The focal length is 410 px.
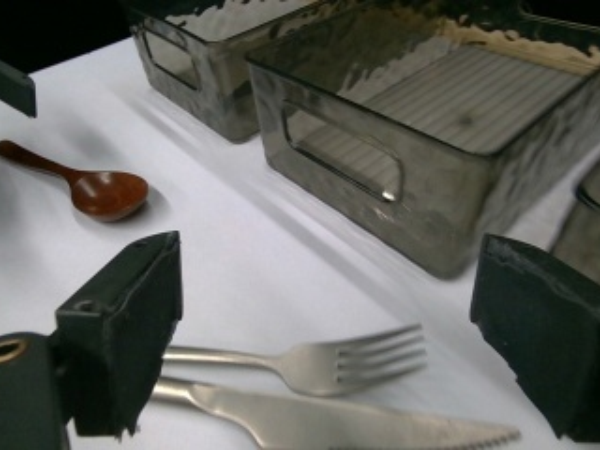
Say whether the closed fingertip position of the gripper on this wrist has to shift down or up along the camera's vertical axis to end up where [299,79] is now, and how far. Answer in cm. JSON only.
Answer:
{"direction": "up", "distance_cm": 7.9}

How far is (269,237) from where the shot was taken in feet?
0.769

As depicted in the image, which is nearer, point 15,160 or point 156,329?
point 156,329

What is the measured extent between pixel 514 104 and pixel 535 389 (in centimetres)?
28.1

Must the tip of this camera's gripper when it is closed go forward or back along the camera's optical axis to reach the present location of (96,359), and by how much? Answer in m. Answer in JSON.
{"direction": "back", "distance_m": 0.052}

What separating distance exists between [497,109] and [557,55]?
0.091 m

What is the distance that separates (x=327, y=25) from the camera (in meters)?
0.264

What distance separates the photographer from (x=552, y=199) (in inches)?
9.15

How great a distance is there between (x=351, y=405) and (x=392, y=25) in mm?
268

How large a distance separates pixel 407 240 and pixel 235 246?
94 millimetres

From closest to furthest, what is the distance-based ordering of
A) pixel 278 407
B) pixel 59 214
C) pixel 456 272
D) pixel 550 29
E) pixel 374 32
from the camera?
pixel 278 407 < pixel 456 272 < pixel 59 214 < pixel 374 32 < pixel 550 29

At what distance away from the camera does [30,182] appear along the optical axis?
0.297 meters

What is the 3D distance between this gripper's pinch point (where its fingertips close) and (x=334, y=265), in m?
0.104

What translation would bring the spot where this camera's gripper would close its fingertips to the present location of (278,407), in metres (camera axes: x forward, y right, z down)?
(0.054, -0.014, 0.068)

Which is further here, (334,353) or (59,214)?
(59,214)

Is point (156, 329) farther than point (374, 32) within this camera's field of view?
No

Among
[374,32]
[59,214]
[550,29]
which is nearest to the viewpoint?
[59,214]

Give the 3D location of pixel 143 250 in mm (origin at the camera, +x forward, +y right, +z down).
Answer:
(83, -32, 5)

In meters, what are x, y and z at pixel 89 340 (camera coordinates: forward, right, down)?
(0.060, -0.032, 0.017)

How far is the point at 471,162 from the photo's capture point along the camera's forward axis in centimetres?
15.0

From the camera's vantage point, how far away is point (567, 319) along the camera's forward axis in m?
0.070

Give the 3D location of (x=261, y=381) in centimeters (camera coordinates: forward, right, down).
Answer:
(17.5, -1.7, 6.8)

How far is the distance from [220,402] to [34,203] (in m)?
0.209

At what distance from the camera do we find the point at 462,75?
0.343 metres

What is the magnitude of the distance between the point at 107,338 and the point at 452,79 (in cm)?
34.7

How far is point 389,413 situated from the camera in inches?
6.31

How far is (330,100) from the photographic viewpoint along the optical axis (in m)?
0.189
